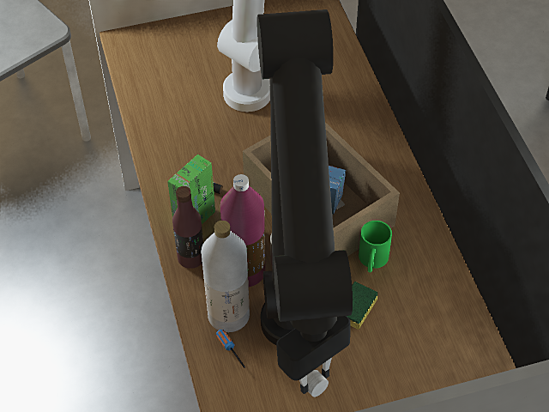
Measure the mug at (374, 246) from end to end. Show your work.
Physical size ≈ 10.5 cm
Edge pixels: (372, 269), (377, 220)
Size in the image = √((377 - 372)² + (269 - 220)²) = 49 px
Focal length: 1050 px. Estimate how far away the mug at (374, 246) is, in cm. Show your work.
Distance = focal length · physical size / size in the image = 1050 · 10.5 / 49 = 225.0 cm
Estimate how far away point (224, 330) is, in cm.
218.5
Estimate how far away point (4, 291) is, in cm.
304.5
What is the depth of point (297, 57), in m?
1.526
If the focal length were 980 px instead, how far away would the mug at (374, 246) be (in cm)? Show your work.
Distance = focal length · physical size / size in the image = 980 · 10.5 / 49 = 210.0 cm
